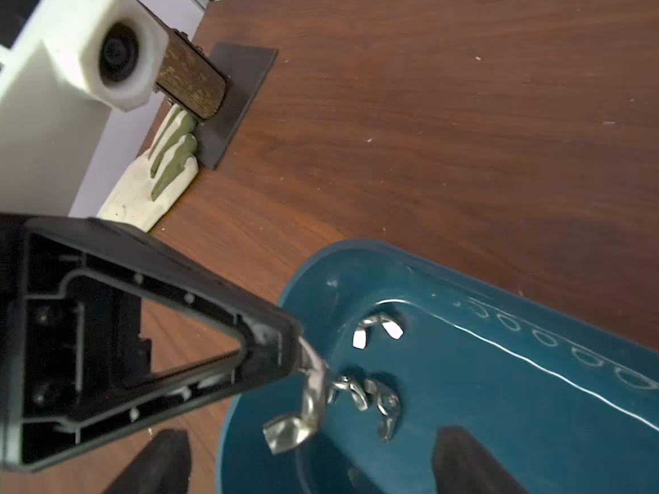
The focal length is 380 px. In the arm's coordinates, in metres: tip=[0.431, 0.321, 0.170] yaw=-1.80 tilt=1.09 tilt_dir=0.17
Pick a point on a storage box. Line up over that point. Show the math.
Storage box: pixel (615, 451)
Where the gripper would land: (463, 453)
Gap right in the image ≈ 0.063 m
Gap up in the image ≈ 0.001 m
Image right, in the arm's axes = (cos(yaw), sin(yaw)) = (cos(-1.80), sin(-1.80)) = (-0.227, -0.974)
Image up, in the arm's axes = (-sin(yaw), cos(yaw)) = (0.974, -0.227)
Move = gap right · image right + gap up · image up = 0.063 · (-0.227, -0.974) + 0.001 · (0.974, -0.227) = (-0.013, -0.062) m
Target = tip + move = (0.431, 0.321) + (-0.013, -0.062) = (0.418, 0.259) m
Distance to move = √((-0.013)² + (-0.062)²) = 0.063 m
Lined up before moving (within 0.02 m)? 0.063 ≥ 0.02, so no
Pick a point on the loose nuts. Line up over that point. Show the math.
Loose nuts: pixel (371, 392)
Where the gripper would land: (463, 453)
Gap right in the image ≈ -0.046 m
Gap up in the image ≈ 0.030 m
Image right, in the arm's axes = (cos(yaw), sin(yaw)) = (cos(-1.80), sin(-1.80)) = (-0.227, -0.974)
Image up, in the arm's axes = (-sin(yaw), cos(yaw)) = (0.974, -0.227)
Move = gap right · image right + gap up · image up = -0.046 · (-0.227, -0.974) + 0.030 · (0.974, -0.227) = (0.040, 0.038) m
Target = tip + move = (0.431, 0.321) + (0.040, 0.038) = (0.471, 0.359) m
Distance to move = √(0.040² + 0.038²) = 0.055 m
Lined up before moving (within 0.02 m)? 0.055 ≥ 0.02, so no
